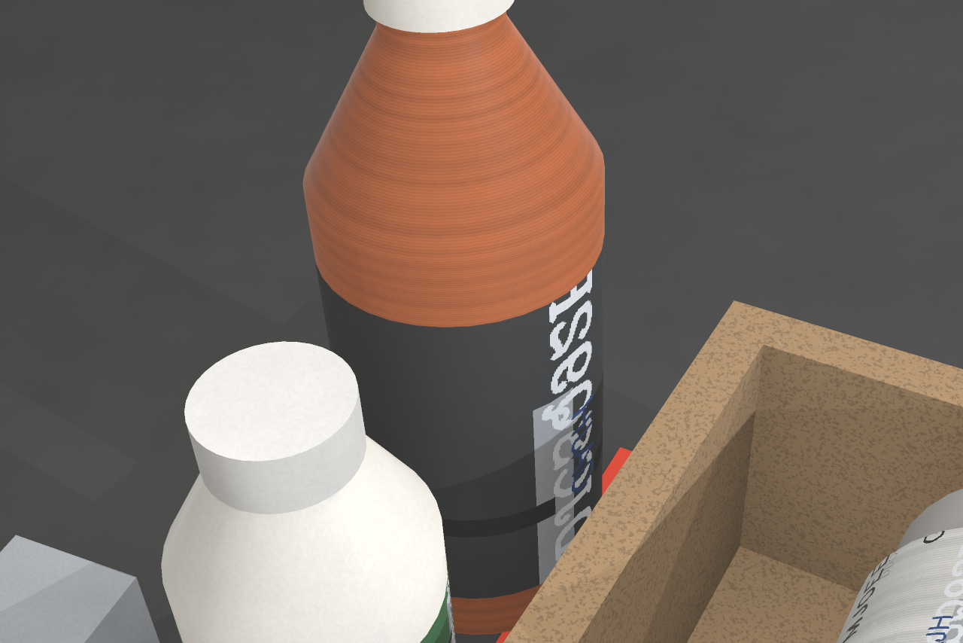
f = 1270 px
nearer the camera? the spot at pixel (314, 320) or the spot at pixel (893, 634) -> the spot at pixel (893, 634)
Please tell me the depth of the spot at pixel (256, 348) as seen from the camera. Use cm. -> 23.0 cm
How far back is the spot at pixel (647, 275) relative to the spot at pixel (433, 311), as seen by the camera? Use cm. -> 18.2 cm
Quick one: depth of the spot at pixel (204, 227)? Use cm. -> 47.7 cm
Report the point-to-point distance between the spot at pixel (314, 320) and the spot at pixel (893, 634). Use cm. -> 24.7 cm
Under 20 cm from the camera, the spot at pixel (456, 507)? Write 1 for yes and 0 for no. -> 0
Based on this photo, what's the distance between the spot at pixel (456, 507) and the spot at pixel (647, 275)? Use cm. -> 16.8 cm
